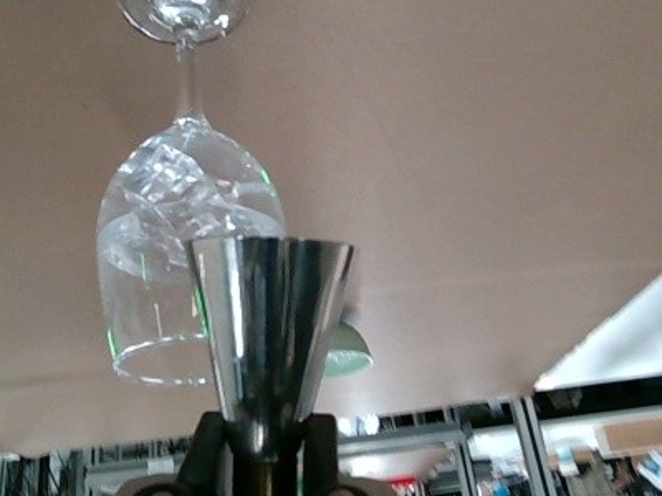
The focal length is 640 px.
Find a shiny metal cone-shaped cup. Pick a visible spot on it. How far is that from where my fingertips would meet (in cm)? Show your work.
Where the fingertips would meet: pixel (266, 475), depth ≈ 16.4 cm
Shiny metal cone-shaped cup: pixel (270, 291), depth ≈ 13.3 cm
Forward = object depth - fingertip depth = 13.3 - 16.4 = -3.1 cm
Right of the fingertips ≈ 0.3 cm
Down from the fingertips ≈ -5.0 cm
Straight-line distance = √(forward² + right² + down²) = √((-3.1)² + 0.3² + (-5.0)²) = 5.9 cm
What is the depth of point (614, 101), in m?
0.46
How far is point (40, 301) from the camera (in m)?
0.67
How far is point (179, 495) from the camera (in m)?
0.12
